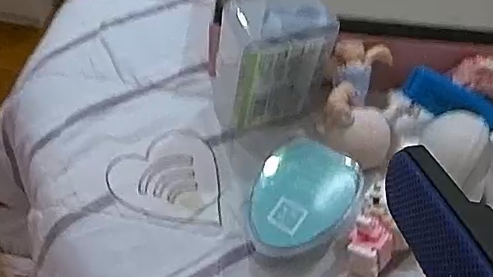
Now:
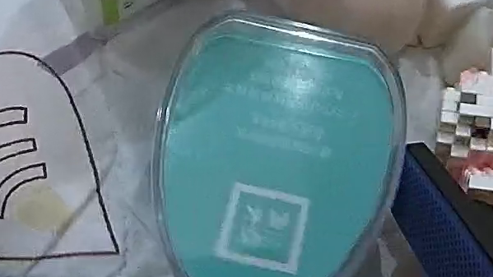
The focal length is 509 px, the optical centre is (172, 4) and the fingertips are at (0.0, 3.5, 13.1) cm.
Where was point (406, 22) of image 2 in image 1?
[374, 154]
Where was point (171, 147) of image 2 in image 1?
[259, 186]
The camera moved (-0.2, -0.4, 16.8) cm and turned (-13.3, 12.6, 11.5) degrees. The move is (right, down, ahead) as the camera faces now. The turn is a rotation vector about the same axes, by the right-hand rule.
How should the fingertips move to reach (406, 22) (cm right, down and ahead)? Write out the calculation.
Same point in image 1: (374, 154)
Lens distortion: too large to triangulate
Estimated depth ≈ 13.0 cm
Right of the camera ≈ 6.5 cm
Down from the camera ≈ 0.5 cm
Offset = (right, down, depth) - fingertips = (6.5, 0.5, 13.0) - (0.0, 3.5, 13.1) = (6.5, -3.0, -0.1) cm
If I closed now, would that point be between the fingertips? no
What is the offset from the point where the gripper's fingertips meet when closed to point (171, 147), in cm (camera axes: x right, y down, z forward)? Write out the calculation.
Same point in image 1: (259, 186)
Lens distortion: too large to triangulate
Estimated depth ≈ 10.1 cm
Right of the camera = (x - centre x) · depth / focal length = (171 - 172) · 10.1 / 509 = 0.0 cm
Down from the camera = (y - centre y) · depth / focal length = (147 - 4) · 10.1 / 509 = 2.8 cm
Offset = (right, down, depth) - fingertips = (0.0, 2.8, 10.1) - (0.0, 3.5, 13.1) = (0.0, -0.7, -3.0) cm
If I closed now, would that point be between the fingertips? maybe
